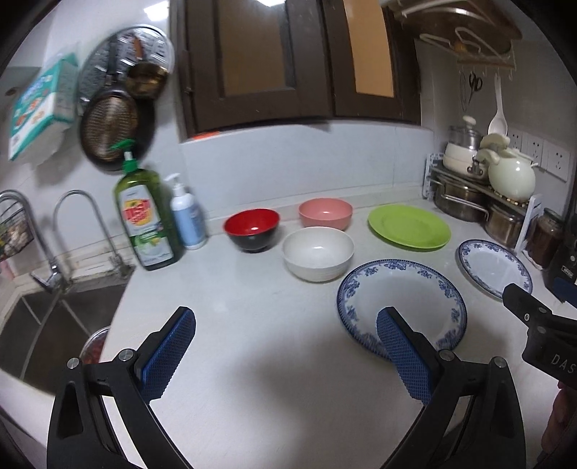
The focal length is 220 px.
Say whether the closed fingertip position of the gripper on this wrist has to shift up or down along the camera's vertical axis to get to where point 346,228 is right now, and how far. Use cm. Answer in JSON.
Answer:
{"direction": "up", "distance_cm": 7.7}

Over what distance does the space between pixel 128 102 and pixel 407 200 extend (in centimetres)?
83.0

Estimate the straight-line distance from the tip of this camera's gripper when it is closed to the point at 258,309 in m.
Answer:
0.221

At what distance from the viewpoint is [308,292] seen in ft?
1.179

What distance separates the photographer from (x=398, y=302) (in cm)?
31.2

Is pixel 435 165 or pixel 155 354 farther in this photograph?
pixel 435 165

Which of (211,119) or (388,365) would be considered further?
(211,119)

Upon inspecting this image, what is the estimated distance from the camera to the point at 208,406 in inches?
7.91

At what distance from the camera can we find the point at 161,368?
0.068 meters

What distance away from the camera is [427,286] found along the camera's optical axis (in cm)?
32.7

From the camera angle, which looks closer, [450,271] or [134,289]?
[450,271]

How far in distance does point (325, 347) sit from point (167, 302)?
289 mm

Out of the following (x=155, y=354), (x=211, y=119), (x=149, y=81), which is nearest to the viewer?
(x=155, y=354)

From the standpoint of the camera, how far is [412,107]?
0.563m

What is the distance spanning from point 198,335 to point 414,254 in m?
0.438

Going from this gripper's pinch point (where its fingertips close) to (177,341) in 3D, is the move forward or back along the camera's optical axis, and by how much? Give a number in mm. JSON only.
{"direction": "back", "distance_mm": 45}

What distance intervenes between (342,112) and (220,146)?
0.356 metres

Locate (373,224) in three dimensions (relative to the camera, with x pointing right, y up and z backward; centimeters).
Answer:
(20.5, 4.8, -49.3)

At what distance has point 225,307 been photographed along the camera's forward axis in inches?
13.59

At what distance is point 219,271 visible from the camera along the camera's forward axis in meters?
0.427

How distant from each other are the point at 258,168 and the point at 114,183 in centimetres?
38.5

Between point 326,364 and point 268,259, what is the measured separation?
254 mm

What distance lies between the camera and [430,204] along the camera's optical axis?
0.622 m

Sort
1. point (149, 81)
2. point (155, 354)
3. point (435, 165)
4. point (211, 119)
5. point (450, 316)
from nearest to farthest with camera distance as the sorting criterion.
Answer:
point (155, 354) < point (450, 316) < point (149, 81) < point (211, 119) < point (435, 165)

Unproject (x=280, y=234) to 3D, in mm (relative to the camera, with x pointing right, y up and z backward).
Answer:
(-14, 26, -533)

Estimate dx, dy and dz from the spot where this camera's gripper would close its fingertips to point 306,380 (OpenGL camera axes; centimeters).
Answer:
(2.4, -12.6, -9.9)

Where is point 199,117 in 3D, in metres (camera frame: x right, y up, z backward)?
(-0.221, 0.325, -0.465)
